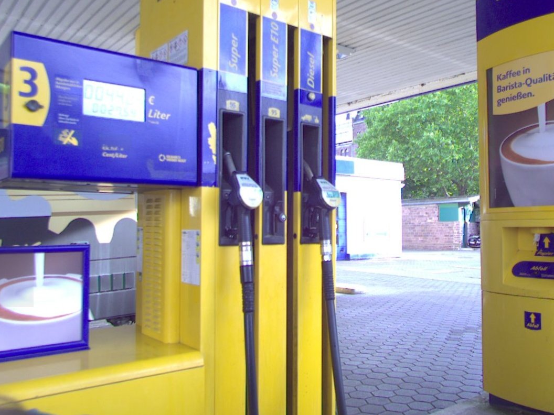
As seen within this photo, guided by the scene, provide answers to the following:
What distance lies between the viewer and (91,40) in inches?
49.4

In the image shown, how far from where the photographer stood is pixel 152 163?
133cm

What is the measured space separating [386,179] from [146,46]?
2424cm

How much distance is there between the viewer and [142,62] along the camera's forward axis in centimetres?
134

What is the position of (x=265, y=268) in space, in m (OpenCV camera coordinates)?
(-0.22, 1.21, 10.73)

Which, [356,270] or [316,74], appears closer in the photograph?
[316,74]

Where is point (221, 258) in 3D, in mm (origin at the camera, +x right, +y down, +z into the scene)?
(-2187, 1949, 20704)

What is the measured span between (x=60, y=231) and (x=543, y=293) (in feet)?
35.1

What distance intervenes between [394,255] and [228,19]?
79.6ft

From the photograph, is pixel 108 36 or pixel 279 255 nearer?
pixel 108 36

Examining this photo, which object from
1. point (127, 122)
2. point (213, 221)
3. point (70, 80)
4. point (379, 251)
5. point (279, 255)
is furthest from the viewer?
point (379, 251)

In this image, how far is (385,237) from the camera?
2469 centimetres

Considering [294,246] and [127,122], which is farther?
[294,246]

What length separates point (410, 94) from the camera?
12765 mm

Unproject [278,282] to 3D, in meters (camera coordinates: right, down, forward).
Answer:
(0.05, 1.45, 10.44)

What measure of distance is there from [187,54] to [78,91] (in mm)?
332

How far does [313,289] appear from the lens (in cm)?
1089

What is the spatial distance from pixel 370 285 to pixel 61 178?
1197 centimetres

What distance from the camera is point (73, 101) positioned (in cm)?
123

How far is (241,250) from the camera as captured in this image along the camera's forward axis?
2033 cm

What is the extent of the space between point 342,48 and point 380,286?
36.4ft

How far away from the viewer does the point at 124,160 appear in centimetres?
130

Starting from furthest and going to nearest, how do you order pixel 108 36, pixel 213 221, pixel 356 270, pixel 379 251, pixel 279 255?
1. pixel 379 251
2. pixel 213 221
3. pixel 356 270
4. pixel 279 255
5. pixel 108 36
